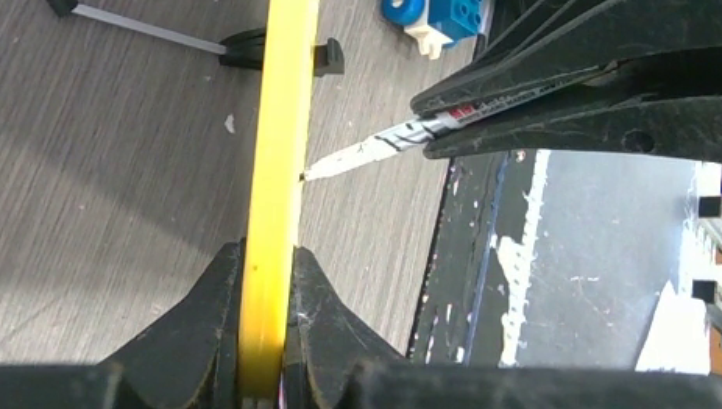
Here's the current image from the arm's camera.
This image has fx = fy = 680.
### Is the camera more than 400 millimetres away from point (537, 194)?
Yes

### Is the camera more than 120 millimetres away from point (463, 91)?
Yes

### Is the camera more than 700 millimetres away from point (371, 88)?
No

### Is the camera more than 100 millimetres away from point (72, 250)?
Yes

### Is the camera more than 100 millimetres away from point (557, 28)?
Yes

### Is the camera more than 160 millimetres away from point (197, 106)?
Yes

